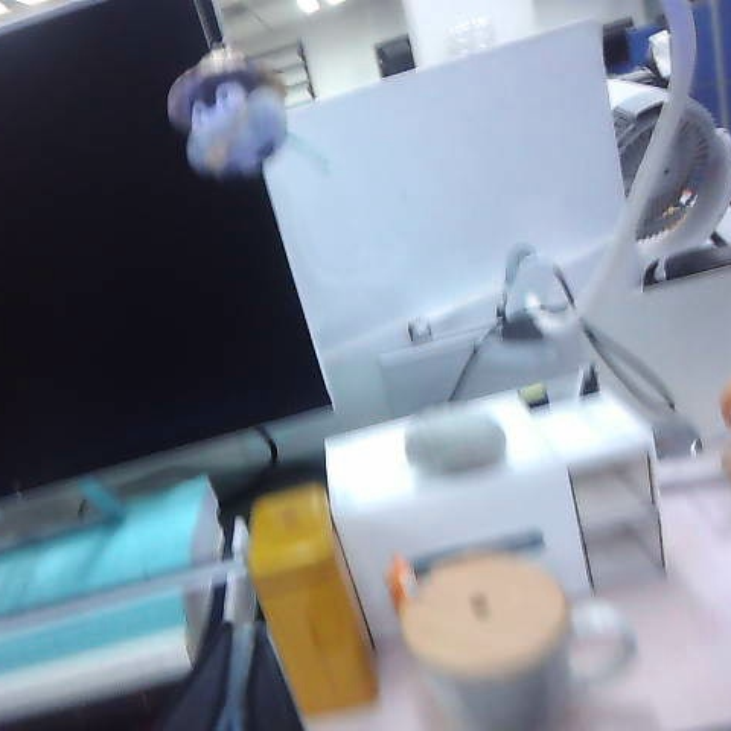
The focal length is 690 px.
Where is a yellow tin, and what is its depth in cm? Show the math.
Pixel: (305, 617)
Endpoints: (263, 615), (352, 588)
Size in pixels = √((352 − 263)² + (615 − 588)²) = 93 px
True size ≈ 6.3 cm
Depth = focal length × true size ÷ size in pixels = 690 × 6.3 ÷ 93 = 46.7 cm
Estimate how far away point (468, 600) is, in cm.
45.0
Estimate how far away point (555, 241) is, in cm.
68.1
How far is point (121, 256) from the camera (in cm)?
49.7
